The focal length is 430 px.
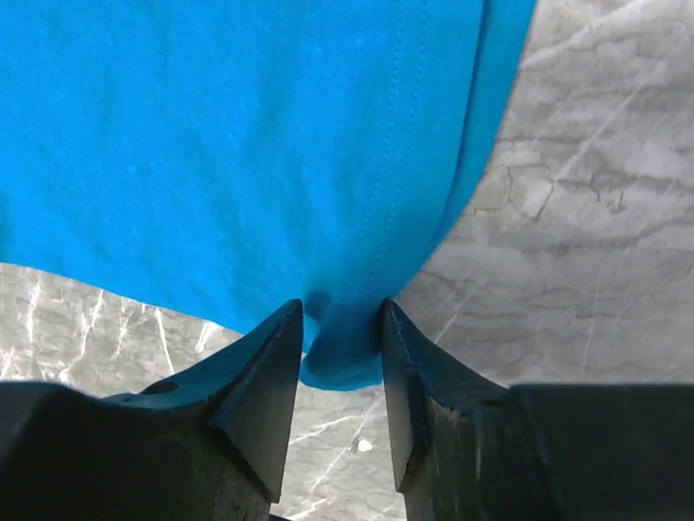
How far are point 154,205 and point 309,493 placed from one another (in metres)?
0.154

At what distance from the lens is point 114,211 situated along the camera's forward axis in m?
0.160

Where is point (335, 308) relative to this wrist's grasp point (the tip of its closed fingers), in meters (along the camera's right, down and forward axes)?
(-0.002, -0.001, 0.001)

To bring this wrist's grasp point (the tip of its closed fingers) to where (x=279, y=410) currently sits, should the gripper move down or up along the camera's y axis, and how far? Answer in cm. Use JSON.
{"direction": "down", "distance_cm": 2.1}

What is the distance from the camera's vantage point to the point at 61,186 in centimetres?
16.1

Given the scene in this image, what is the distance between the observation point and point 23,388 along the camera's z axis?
34mm

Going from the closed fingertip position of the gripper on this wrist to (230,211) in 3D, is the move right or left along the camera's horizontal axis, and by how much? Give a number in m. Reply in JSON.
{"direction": "left", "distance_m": 0.038}

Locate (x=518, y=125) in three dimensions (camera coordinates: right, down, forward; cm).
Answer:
(4.4, -3.6, 11.4)

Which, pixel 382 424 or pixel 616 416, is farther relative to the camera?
pixel 382 424

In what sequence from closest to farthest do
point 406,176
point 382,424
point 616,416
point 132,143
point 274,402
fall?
point 616,416, point 274,402, point 406,176, point 132,143, point 382,424

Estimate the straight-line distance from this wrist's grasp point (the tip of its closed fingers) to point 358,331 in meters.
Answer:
0.010

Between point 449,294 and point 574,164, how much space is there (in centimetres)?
5.4

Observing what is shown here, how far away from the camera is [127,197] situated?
156 millimetres

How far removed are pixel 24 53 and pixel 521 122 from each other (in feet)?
0.524

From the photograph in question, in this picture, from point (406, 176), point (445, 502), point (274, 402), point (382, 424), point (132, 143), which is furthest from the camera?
point (382, 424)

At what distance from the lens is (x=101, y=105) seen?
142mm

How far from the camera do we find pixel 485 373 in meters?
0.152

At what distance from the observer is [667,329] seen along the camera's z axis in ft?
0.421

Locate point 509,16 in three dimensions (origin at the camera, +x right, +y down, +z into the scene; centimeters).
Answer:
(3.8, -5.9, 10.4)

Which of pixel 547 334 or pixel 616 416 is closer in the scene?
pixel 616 416

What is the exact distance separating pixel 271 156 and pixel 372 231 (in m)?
0.040

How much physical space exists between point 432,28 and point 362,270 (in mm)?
73

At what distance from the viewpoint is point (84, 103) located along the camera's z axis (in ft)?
0.470

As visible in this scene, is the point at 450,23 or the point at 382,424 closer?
the point at 450,23

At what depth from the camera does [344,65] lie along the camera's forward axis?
0.387ft

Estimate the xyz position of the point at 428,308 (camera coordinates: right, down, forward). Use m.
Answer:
(0.025, 0.017, 0.146)

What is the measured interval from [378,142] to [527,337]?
3.15 inches
